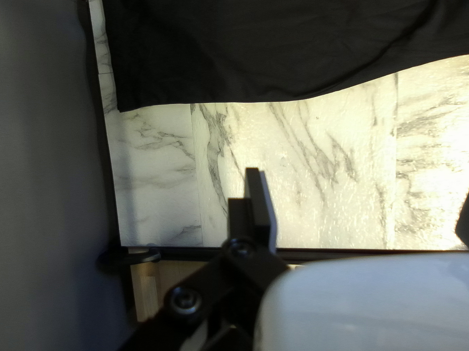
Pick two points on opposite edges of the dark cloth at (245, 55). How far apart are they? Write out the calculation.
Physical span ~ 50.7 cm
Endpoints: (111, 55), (458, 55)
Span in pixels = 458 - 111 = 347 px
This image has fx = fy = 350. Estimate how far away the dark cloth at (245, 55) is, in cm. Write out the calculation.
Depth = focal length * physical span / span in pixels = 350 * 50.7 / 347 = 51.1 cm
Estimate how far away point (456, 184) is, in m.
0.506
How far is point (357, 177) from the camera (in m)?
0.534
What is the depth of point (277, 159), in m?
0.557
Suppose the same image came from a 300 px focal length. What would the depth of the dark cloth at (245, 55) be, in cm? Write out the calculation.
Depth = focal length * physical span / span in pixels = 300 * 50.7 / 347 = 43.8 cm
